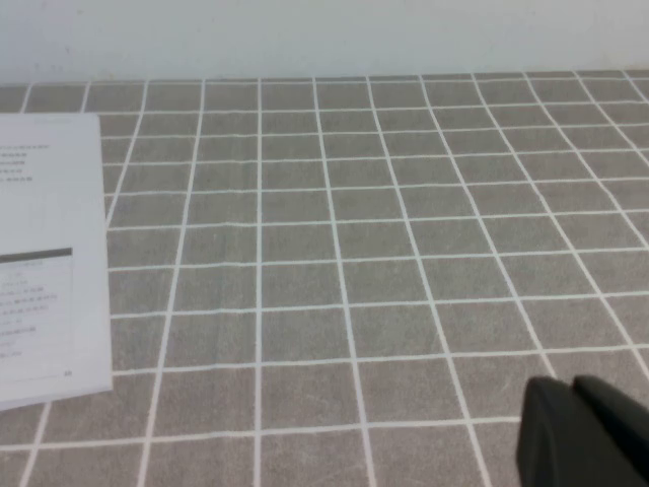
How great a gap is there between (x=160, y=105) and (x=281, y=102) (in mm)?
100

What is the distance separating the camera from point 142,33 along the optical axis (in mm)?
528

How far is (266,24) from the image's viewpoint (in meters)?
0.533

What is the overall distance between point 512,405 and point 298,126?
288 mm

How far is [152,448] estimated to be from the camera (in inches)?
10.70

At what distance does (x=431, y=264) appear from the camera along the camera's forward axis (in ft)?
1.218

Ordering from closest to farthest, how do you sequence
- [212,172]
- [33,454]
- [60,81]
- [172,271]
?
1. [33,454]
2. [172,271]
3. [212,172]
4. [60,81]

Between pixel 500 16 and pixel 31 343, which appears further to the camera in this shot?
pixel 500 16

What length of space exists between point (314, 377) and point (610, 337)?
0.161 m

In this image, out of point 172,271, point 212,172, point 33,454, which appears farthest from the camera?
point 212,172

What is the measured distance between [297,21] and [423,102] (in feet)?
0.424

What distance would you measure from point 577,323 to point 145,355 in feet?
0.754

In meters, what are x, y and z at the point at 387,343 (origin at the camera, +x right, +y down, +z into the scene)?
(0.034, 0.045, 0.322)

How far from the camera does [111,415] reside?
28.4 centimetres

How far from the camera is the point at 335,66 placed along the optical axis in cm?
56.4

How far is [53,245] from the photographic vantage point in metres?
0.371

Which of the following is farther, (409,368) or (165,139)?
(165,139)

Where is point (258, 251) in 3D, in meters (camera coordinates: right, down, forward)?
(-0.039, -0.003, 0.376)

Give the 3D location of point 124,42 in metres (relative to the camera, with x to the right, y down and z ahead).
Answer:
(-0.169, -0.184, 0.530)

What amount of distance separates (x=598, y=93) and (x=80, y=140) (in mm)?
441

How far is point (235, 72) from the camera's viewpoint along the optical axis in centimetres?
55.6

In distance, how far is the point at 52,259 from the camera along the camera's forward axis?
36.0cm

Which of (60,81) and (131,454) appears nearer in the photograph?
(131,454)
